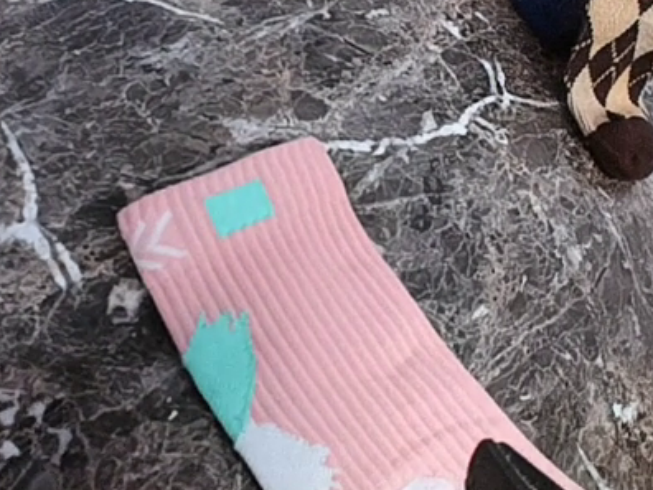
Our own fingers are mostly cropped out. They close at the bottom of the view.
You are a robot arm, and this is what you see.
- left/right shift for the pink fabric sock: 1.0 inches right
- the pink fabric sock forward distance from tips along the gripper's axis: 2.9 inches
